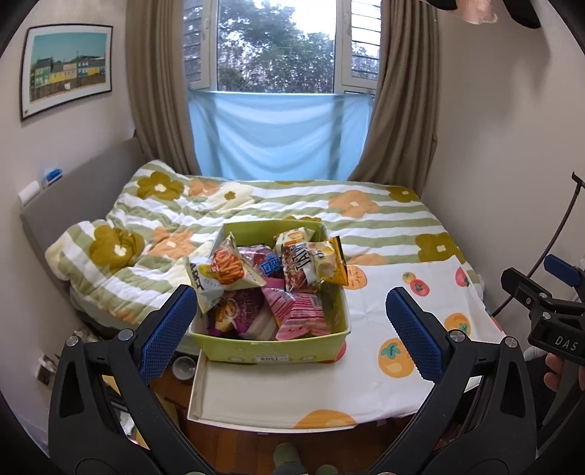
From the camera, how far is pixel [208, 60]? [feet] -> Approximately 4.1 feet
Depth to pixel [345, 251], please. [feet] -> Approximately 3.0 feet
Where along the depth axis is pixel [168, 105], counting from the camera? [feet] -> Approximately 4.0 feet
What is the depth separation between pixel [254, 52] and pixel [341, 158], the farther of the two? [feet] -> Approximately 1.4 feet
